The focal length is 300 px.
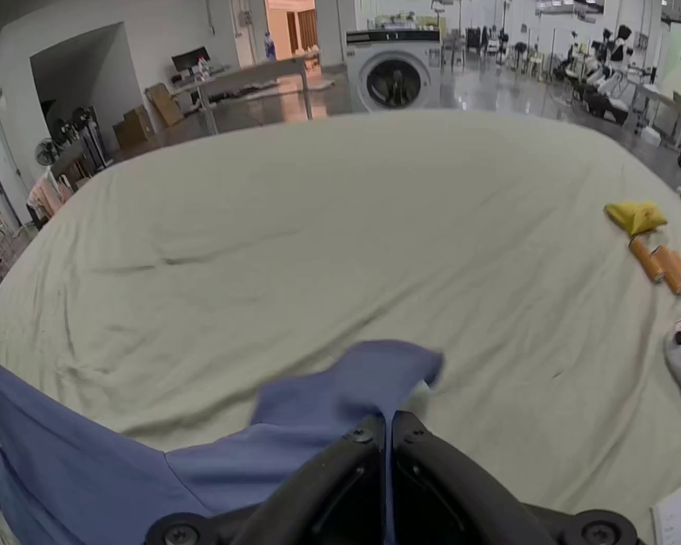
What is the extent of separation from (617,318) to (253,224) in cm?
48.1

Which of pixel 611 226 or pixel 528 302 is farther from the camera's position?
pixel 611 226

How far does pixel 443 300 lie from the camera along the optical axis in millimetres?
274

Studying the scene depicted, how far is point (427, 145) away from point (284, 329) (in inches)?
18.22

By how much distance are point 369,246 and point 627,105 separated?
5.016 meters

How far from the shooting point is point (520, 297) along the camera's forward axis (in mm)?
258

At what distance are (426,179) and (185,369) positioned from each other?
42.0 centimetres

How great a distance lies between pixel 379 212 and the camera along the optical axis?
0.393 m

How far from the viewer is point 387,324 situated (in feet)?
0.879

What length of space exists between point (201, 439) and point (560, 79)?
8549mm

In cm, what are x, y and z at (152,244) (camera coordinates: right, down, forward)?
(-32.1, -5.0, 44.3)

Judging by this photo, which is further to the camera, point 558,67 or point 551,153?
point 558,67

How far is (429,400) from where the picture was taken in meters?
0.210

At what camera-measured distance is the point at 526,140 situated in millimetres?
544

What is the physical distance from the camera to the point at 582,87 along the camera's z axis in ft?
10.025

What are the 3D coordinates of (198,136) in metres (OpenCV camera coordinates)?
(-1.887, -1.722, 3.334)

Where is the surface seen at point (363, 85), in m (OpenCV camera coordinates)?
(0.099, -1.209, 1.674)

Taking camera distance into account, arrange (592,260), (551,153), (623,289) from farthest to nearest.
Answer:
1. (551,153)
2. (592,260)
3. (623,289)

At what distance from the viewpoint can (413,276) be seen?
0.302m

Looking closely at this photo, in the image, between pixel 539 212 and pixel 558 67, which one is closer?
pixel 539 212

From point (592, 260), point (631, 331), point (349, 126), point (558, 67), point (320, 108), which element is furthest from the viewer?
point (558, 67)

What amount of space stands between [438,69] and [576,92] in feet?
14.245

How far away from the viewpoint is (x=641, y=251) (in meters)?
0.253
